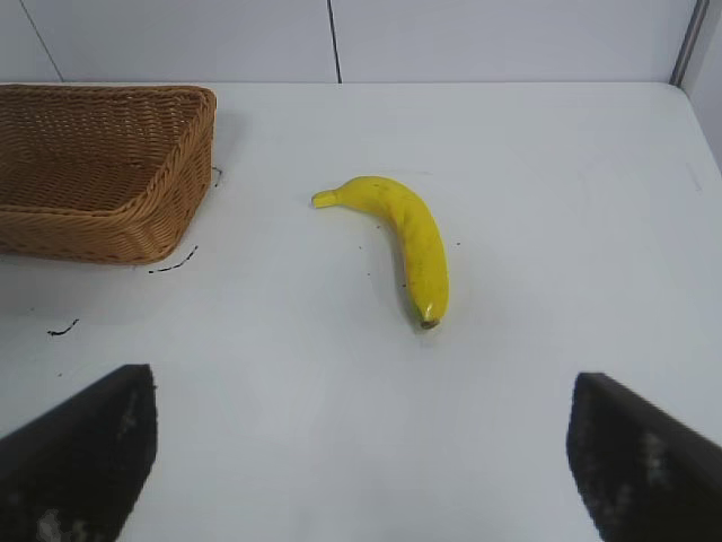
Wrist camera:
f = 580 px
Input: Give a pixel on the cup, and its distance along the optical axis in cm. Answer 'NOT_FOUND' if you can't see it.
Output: NOT_FOUND
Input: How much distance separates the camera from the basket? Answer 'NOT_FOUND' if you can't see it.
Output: 49.7 cm
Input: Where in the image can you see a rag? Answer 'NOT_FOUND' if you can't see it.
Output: NOT_FOUND
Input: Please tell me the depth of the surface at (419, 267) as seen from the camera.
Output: 44.7 cm
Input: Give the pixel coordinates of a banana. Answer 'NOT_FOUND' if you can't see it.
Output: (408, 235)
